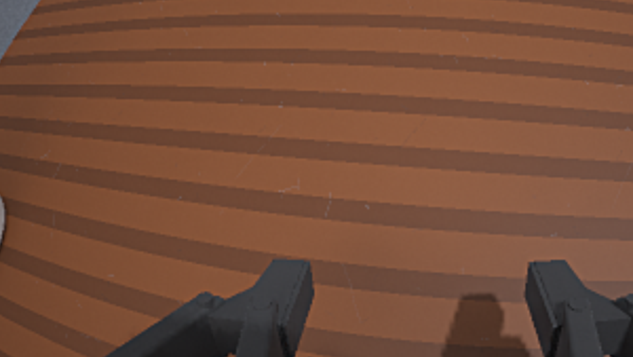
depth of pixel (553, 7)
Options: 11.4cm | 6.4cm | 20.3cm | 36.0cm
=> 20.3cm
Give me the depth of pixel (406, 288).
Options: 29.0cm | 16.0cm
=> 16.0cm
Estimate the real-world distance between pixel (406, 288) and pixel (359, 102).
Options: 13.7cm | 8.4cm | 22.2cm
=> 8.4cm
